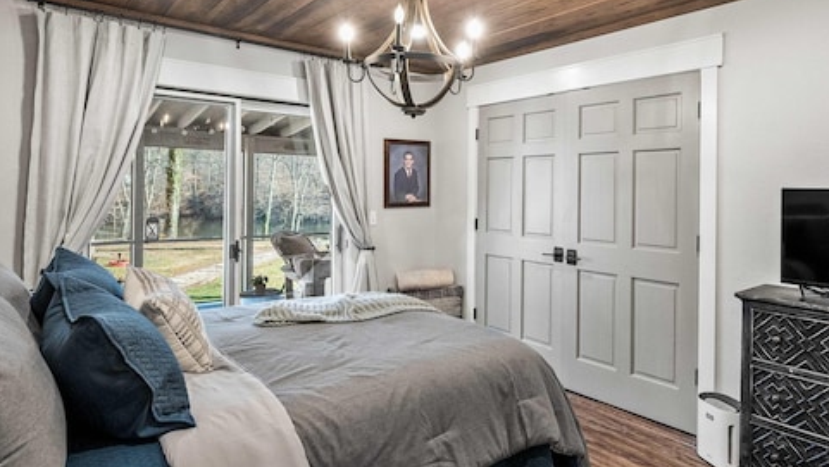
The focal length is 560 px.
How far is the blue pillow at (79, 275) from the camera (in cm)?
223.0
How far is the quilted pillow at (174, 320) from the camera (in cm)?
188.3
